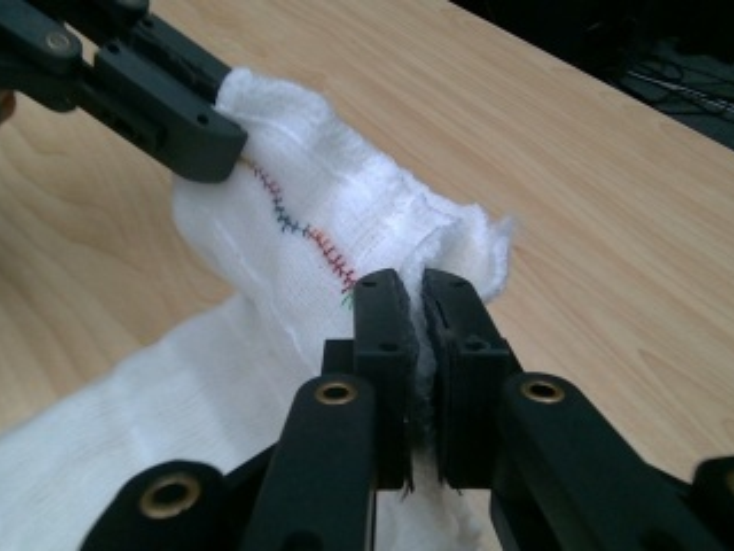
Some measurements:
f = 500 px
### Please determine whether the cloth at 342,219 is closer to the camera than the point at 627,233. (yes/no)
Yes

